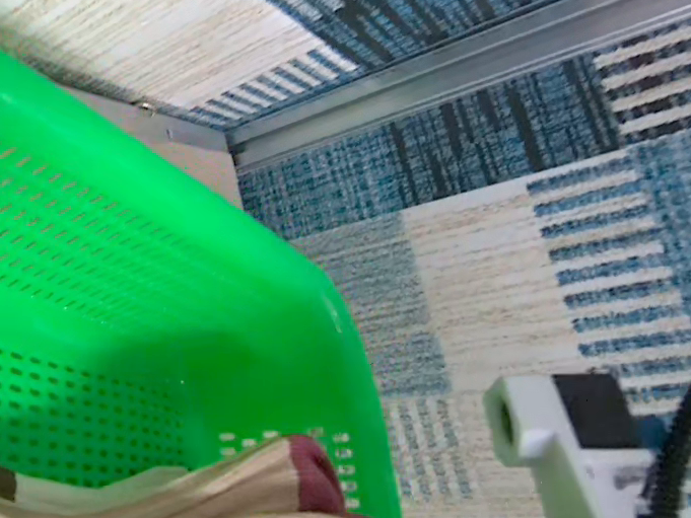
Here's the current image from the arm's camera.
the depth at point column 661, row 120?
Close to 0.521 m.
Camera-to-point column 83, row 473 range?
It's 0.296 m away.
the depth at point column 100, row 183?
Approximately 0.217 m.
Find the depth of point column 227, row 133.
About 0.571 m.
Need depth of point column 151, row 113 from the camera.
0.460 m from the camera.
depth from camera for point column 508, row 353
About 0.550 m from the camera.
